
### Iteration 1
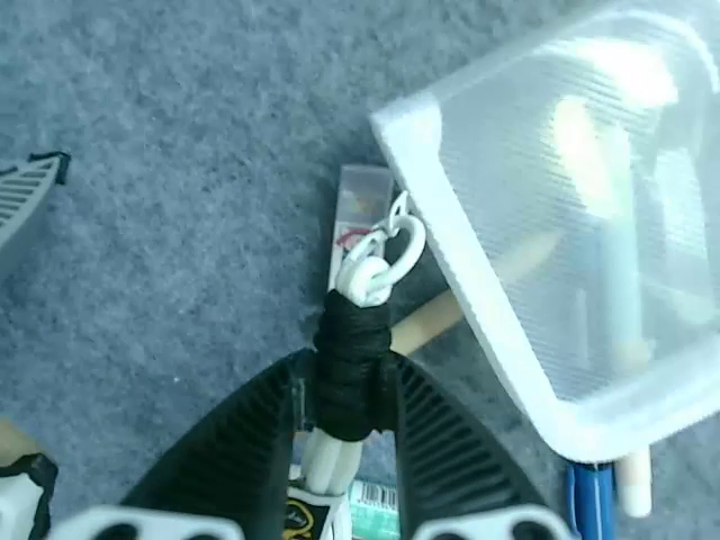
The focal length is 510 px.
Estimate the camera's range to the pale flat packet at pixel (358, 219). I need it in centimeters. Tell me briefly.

15.6 cm.

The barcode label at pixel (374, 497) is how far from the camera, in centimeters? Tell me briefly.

The barcode label at pixel (374, 497) sits about 17.9 cm away.


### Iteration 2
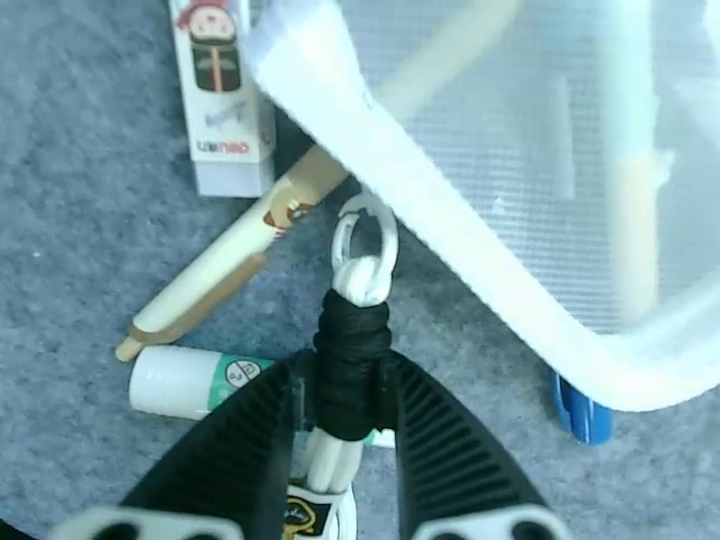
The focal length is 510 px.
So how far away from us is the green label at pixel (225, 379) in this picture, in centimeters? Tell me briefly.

Estimated at 14.1 cm.

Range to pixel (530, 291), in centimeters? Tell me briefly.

That's 13.1 cm.

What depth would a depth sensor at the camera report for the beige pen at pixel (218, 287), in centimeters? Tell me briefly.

13.3 cm, roughly.

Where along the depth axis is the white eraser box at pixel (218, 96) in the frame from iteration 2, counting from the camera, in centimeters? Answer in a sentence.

The white eraser box at pixel (218, 96) in the frame from iteration 2 sits about 10.8 cm away.

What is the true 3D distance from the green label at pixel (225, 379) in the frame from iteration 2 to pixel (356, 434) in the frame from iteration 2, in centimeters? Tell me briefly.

Estimated: 4.2 cm.

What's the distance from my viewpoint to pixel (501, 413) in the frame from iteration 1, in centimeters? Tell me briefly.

I'd estimate 18.5 cm.

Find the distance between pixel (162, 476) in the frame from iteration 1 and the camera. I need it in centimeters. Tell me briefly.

About 8.2 cm from the camera.

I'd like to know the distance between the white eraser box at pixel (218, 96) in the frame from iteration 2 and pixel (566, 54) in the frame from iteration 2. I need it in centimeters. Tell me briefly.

Roughly 7.8 cm in a straight line.

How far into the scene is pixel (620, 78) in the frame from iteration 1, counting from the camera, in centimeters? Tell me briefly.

That's 16.1 cm.

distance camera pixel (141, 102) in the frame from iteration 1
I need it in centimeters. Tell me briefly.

Around 16.3 cm.

